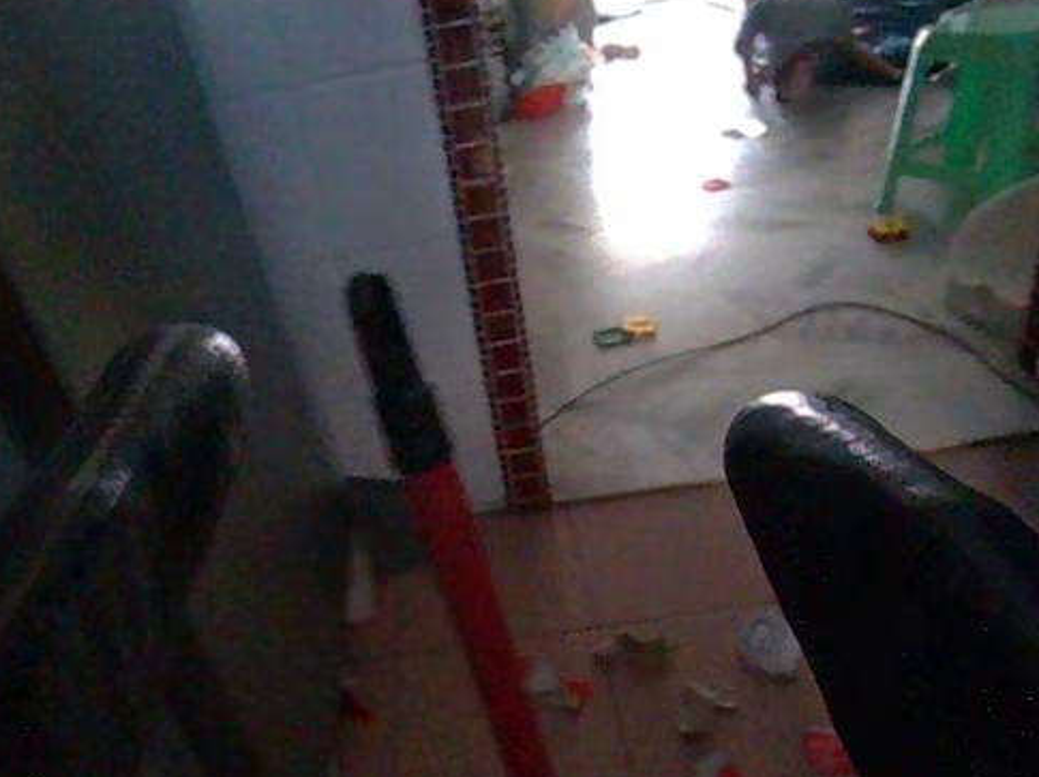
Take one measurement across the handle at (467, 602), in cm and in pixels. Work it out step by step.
Real span ≈ 2.0 cm
Opposite edges: (447, 610), (496, 592)
Span in the image = √((496 − 447)² + (610 − 592)²) = 52 px
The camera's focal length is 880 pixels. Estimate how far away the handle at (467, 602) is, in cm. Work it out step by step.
Distance = focal length × real span / span in the image = 880 × 2.0 / 52 = 33.8 cm
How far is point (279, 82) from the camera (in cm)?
112.0
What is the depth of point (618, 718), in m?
1.080
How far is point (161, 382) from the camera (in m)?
0.089
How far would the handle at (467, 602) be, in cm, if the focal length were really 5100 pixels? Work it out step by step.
Distance = focal length × real span / span in the image = 5100 × 2.0 / 52 = 196.2 cm
